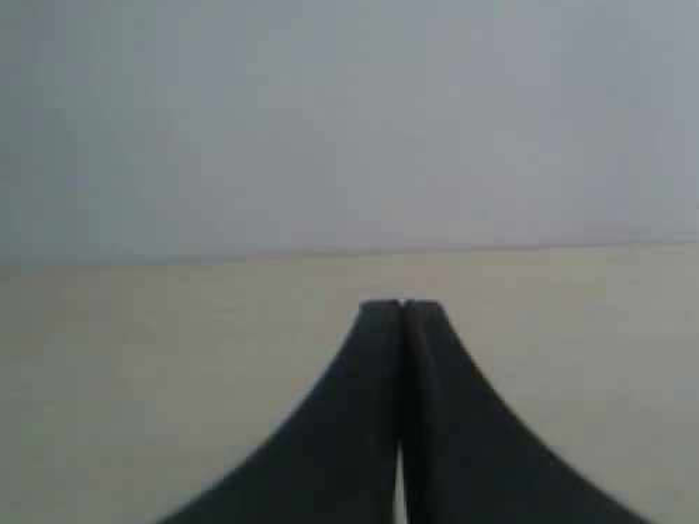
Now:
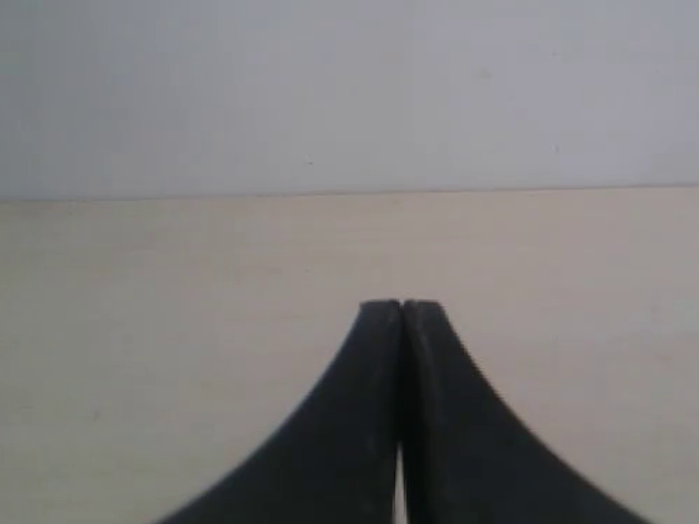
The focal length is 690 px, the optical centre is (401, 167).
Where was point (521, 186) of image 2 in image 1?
[454, 246]
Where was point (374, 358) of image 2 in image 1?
on the gripper
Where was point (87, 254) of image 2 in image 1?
[16, 326]
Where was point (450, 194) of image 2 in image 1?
[386, 255]
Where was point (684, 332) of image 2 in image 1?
[604, 394]
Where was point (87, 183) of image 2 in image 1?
[17, 249]
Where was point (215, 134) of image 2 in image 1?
[152, 199]
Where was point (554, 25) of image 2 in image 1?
[483, 96]
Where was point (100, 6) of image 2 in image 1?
[36, 75]
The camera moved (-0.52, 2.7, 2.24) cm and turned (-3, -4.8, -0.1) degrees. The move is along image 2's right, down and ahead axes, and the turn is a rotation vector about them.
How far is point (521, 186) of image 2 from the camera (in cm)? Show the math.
In image 1: (454, 246)
Lens distortion: small
With the camera's turn undone = (454, 246) rotated by (3, 4.8, 0.1) degrees = (512, 210)
Shift in y = 210 - 186 = 24 px
Pixels from centre = 210 - 167 = 43 px
Depth = (focal length * move down - pixels from centre * move ahead) / shift = (690 * 2.7 - 43 * 2.24) / 24 = (1863 - 96.32) / 24 = 1766.68 / 24 = 73.6 cm
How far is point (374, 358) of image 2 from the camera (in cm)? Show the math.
In image 1: it moves with the camera, so can't triangulate
Depth by eye ~ 9.4 cm
